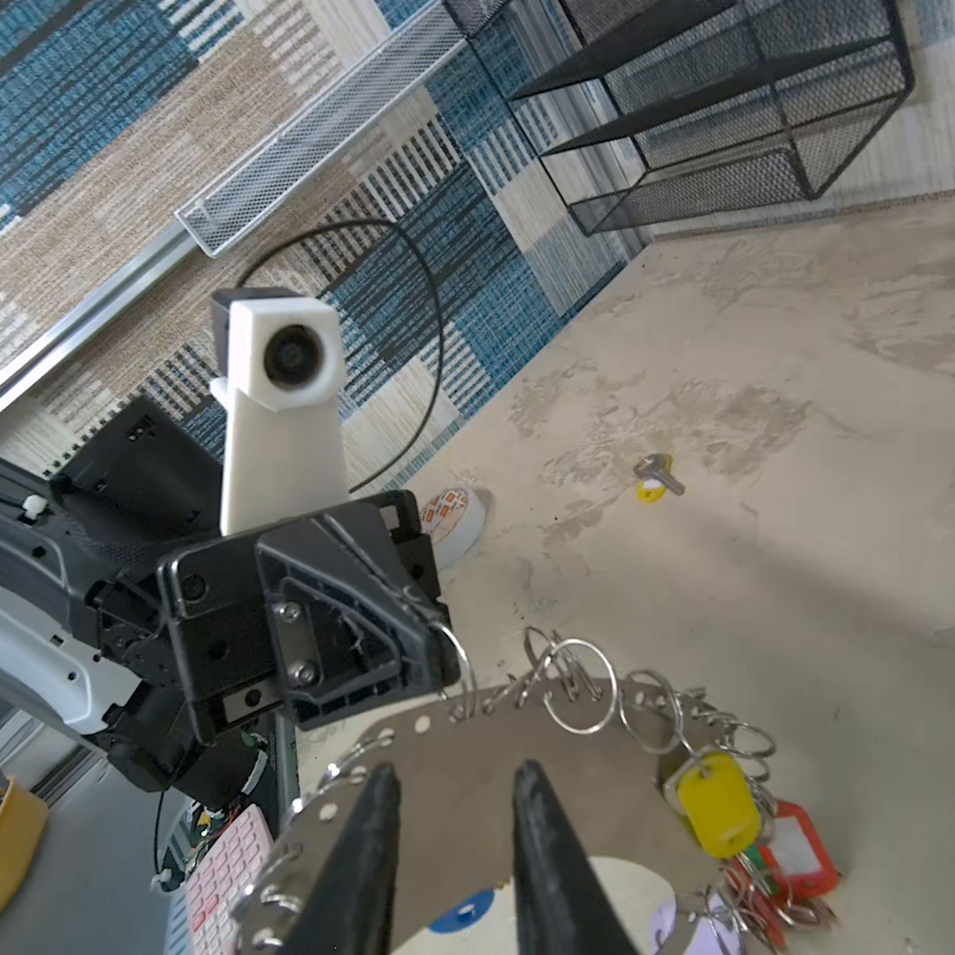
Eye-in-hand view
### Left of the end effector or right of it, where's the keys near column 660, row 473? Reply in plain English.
Relative to the gripper, the keys near column 660, row 473 are on the right.

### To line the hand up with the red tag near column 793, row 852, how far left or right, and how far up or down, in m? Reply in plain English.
Getting the TCP in line with the red tag near column 793, row 852 takes 0.134 metres right and 0.134 metres down.

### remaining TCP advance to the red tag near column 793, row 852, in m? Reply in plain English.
Projected onto the approach axis, the distance from the fingertips to the red tag near column 793, row 852 comes to 0.062 metres.

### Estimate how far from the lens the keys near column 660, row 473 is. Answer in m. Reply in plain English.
The z-distance from the camera to the keys near column 660, row 473 is 0.430 metres.

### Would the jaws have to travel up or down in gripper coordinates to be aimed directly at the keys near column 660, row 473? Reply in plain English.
In the end effector's frame, pointing straight at the keys near column 660, row 473 requires the gripper to move down.

